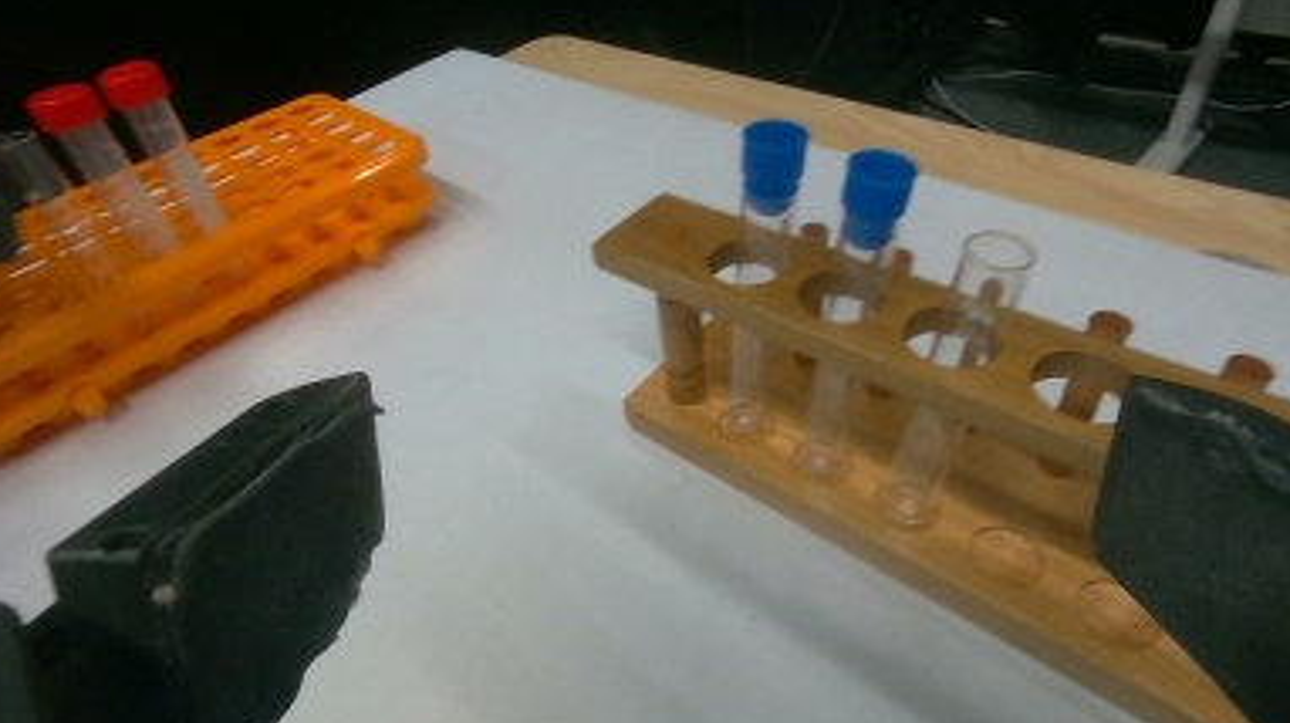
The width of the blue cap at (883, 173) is 1.4 cm.
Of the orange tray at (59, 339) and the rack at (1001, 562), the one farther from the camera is the orange tray.
